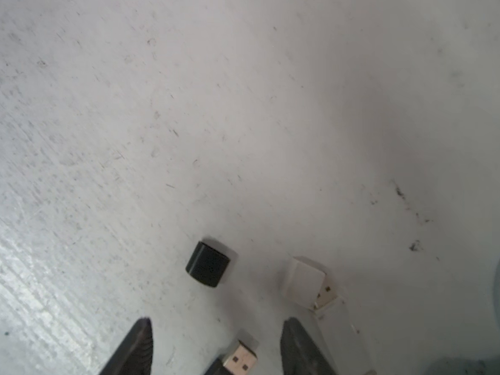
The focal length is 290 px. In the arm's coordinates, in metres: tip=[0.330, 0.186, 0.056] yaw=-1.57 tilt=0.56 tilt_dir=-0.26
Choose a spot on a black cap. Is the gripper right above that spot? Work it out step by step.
Black cap: pixel (207, 264)
Going straight down, the gripper lands at: (204, 291)
Error right in the image ≈ 0.001 m
Error up in the image ≈ 0.013 m
Image right, in the arm's axes = (cos(yaw), sin(yaw)) = (cos(-1.57), sin(-1.57)) = (0.001, -1.000)
Image up, in the arm's axes = (-sin(yaw), cos(yaw)) = (1.000, 0.001)
Move = error right · image right + error up · image up = 0.001 · (0.001, -1.000) + 0.013 · (1.000, 0.001) = (0.013, -0.001) m
Goal = tip + move = (0.330, 0.186) + (0.013, -0.001) = (0.343, 0.185) m
Distance to move = √(0.013² + (-0.001)²) = 0.013 m
Lined up (within 0.02 m)? 0.013 < 0.02, so yes
